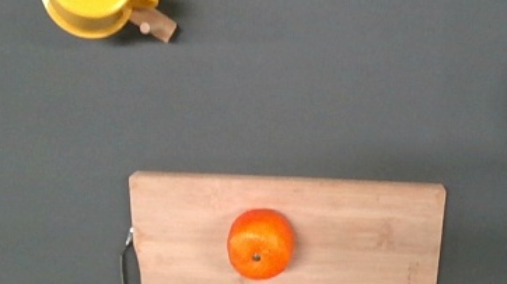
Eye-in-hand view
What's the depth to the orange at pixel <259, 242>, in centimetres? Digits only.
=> 52.6
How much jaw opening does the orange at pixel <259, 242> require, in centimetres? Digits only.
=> 6.8
